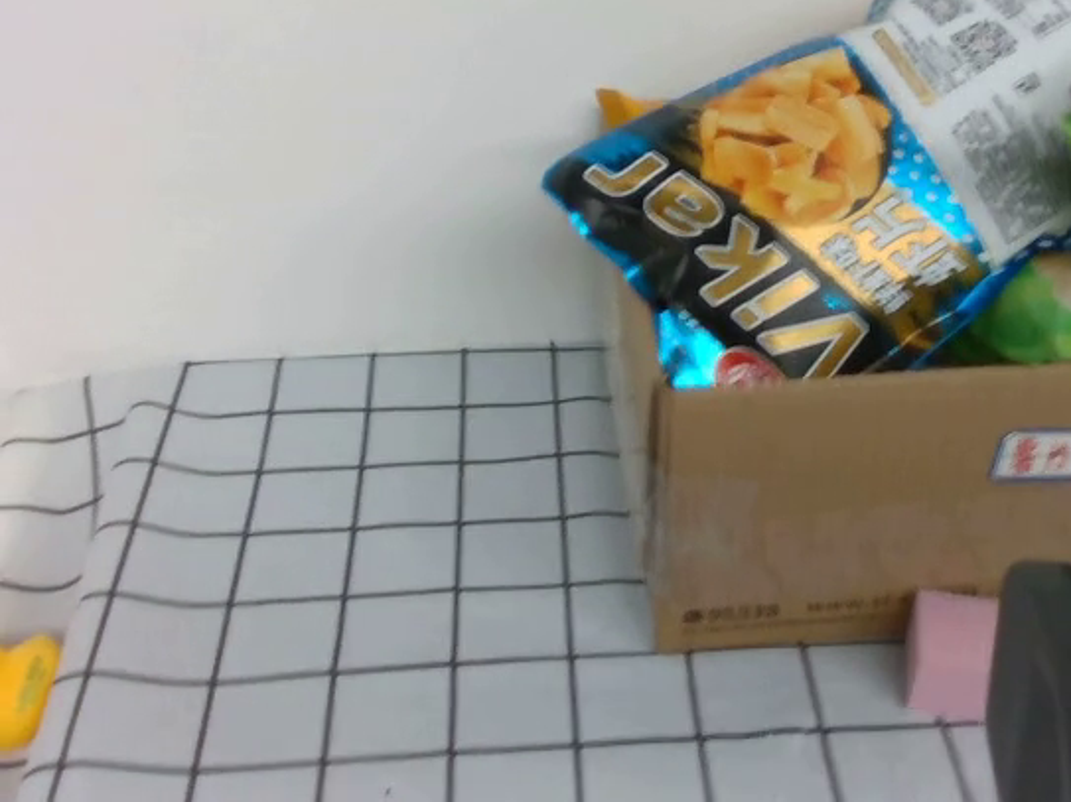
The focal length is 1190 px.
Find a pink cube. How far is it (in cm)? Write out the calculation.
Location: (951, 649)
Opposite edges: (942, 715), (955, 596)
Span in the image = sqrt((955 - 942)^2 + (715 - 596)^2) = 120 px
True span ≈ 4.7 cm
Distance from the camera = focal length * true span / span in the image = 1190 * 4.7 / 120 = 46.6 cm
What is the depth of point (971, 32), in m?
0.456
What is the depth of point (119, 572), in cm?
52.8
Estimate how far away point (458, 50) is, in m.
0.551
